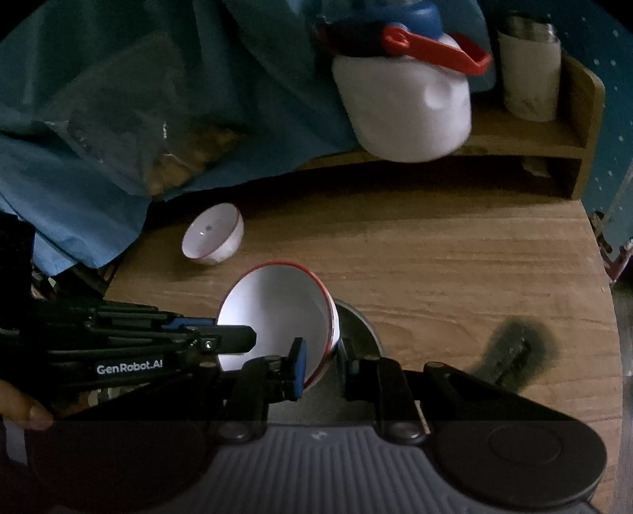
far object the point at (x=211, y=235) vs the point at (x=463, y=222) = point at (x=211, y=235)
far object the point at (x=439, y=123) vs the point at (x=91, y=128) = point at (x=91, y=128)
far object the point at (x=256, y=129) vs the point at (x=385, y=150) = point at (x=256, y=129)
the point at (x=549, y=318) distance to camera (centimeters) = 18.0
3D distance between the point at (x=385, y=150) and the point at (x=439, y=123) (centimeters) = 5.2
